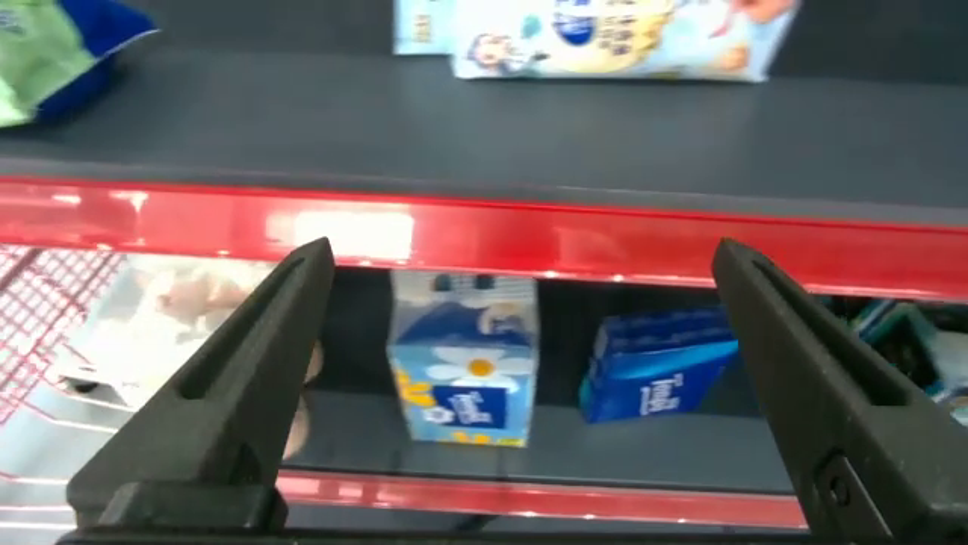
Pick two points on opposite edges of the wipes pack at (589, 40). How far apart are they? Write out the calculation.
Physical size ~ 20.4 cm
Endpoints: (452, 40), (781, 40)
Size in pixels = 781 - 452 = 329 px
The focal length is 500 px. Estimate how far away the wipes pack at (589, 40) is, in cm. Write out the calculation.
Depth = focal length * physical size / size in pixels = 500 * 20.4 / 329 = 31.0 cm
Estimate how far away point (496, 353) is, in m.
0.446
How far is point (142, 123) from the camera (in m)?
0.280
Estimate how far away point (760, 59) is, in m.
0.315
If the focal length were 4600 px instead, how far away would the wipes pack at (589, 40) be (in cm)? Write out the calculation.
Depth = focal length * physical size / size in pixels = 4600 * 20.4 / 329 = 285.2 cm
